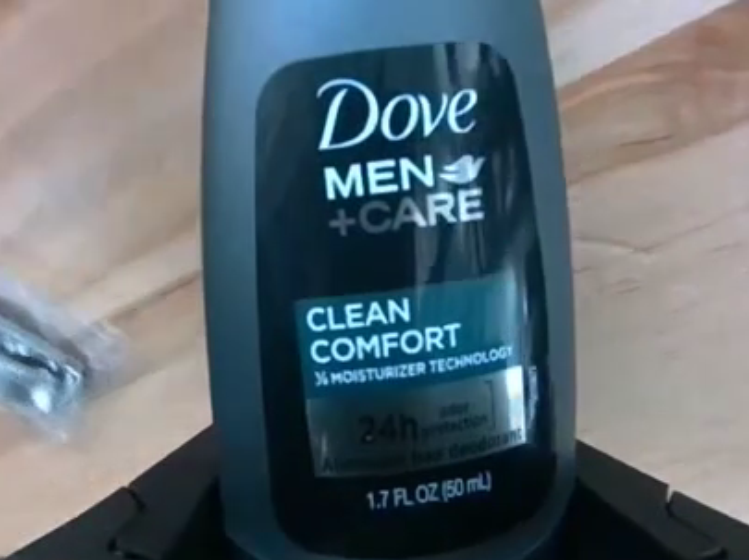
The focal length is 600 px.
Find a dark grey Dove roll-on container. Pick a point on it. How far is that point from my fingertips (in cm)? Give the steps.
Where the fingertips would meet: at (374, 442), depth ≈ 11.0 cm
Dark grey Dove roll-on container: at (391, 278), depth ≈ 6.1 cm
Ahead = object depth − fingertip depth = 6.1 − 11.0 = -4.9 cm
Right of the fingertips ≈ -0.3 cm
Down from the fingertips ≈ -2.5 cm
Total distance = √(ahead² + right² + down²) = √((-4.9)² + (-0.3)² + (-2.5)²) = 5.5 cm
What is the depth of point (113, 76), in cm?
8.5
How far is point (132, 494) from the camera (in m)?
0.07
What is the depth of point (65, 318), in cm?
10.7
